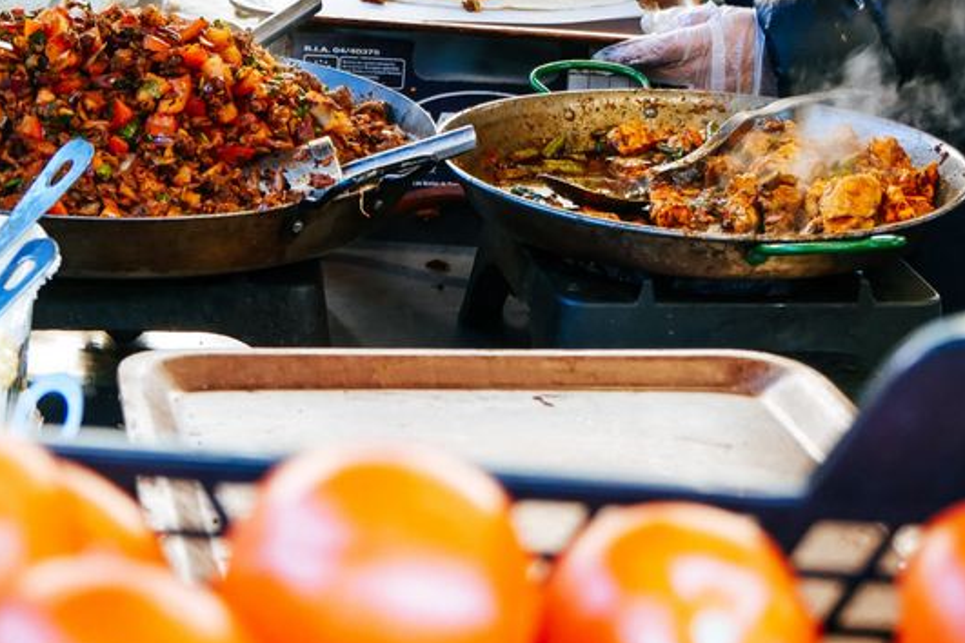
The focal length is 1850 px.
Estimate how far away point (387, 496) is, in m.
0.662
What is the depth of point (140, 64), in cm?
126.5
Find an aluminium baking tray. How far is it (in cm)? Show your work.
Pixel: (484, 420)
Edges: (129, 420), (855, 415)
Apparent size = sqrt((855 - 129)^2 + (420 - 415)^2) = 726 px
Physical size ≈ 37.3 cm
Distance from the camera = focal length * physical size / apparent size = 1850 * 37.3 / 726 = 95.0 cm
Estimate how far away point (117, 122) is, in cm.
124.6
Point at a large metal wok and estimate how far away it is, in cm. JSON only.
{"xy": [168, 233], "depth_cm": 112.7}
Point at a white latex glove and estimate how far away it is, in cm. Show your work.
Pixel: (700, 49)
Edges: (596, 51), (764, 55)
Apparent size = sqrt((764 - 596)^2 + (55 - 51)^2) = 168 px
Physical size ≈ 14.2 cm
Distance from the camera = focal length * physical size / apparent size = 1850 * 14.2 / 168 = 156.4 cm
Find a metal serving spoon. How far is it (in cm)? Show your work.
Pixel: (686, 162)
Edges: (569, 198), (849, 89)
Apparent size = sqrt((849 - 569)^2 + (198 - 89)^2) = 300 px
Physical size ≈ 21.5 cm
Distance from the camera = focal length * physical size / apparent size = 1850 * 21.5 / 300 = 132.6 cm
